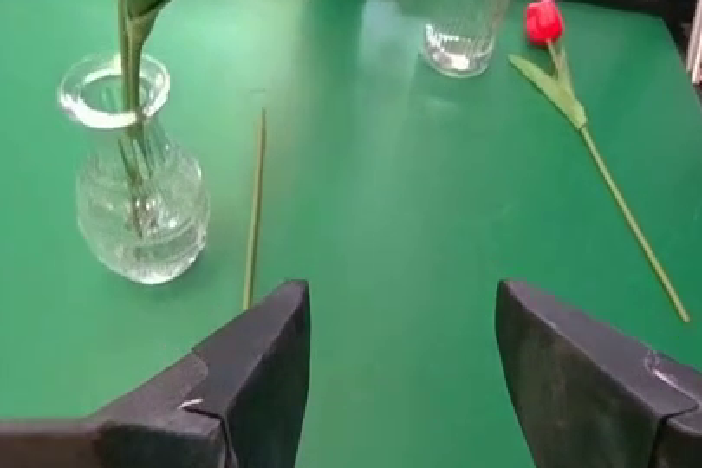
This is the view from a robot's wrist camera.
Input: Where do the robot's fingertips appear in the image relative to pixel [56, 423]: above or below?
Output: Above.
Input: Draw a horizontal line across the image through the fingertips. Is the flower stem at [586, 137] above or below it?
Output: Above.
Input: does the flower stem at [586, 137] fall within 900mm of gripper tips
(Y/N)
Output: Y.
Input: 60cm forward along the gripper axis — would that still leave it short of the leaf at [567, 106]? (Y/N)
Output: N.
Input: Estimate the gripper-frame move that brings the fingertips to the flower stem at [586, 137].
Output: Right 18.8cm, down 5.0cm, forward 37.4cm.
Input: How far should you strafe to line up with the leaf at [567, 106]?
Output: Right 17.9cm.
